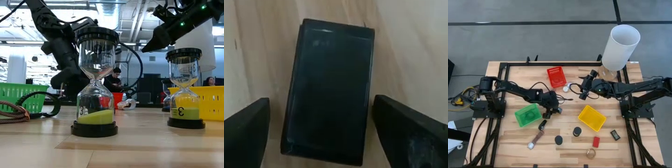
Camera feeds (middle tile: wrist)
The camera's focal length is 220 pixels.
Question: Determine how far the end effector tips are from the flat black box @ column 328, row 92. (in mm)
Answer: Looks like 16 millimetres.

